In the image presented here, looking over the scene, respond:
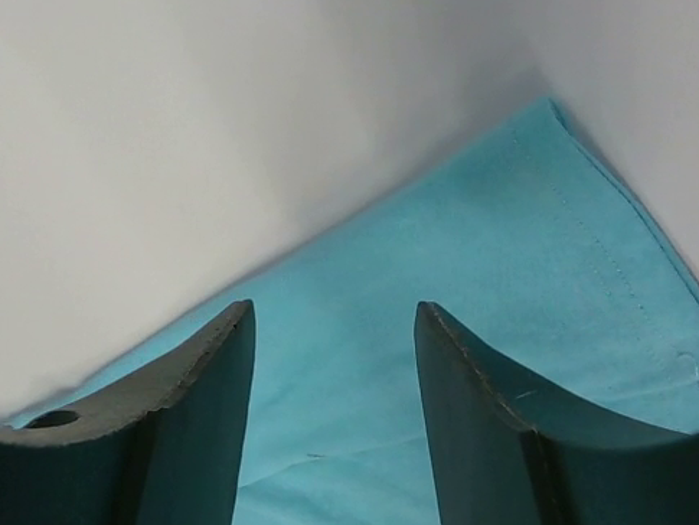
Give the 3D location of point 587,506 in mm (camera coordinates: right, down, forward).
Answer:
(25, 25, 54)

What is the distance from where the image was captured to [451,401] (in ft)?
0.36

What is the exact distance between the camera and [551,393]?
0.296 ft

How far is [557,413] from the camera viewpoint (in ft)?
0.26

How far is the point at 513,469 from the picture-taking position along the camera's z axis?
7.4 cm

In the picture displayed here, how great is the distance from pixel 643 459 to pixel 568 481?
0.051ft

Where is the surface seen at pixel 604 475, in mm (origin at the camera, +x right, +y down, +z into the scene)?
(25, 21, 51)

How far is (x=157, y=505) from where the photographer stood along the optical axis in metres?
0.07

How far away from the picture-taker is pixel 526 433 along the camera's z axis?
0.07m

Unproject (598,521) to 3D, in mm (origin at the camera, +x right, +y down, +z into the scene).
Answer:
(25, 26, 52)

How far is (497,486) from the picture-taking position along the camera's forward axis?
0.268 feet

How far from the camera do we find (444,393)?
0.12 metres

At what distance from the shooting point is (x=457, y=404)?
0.352 ft
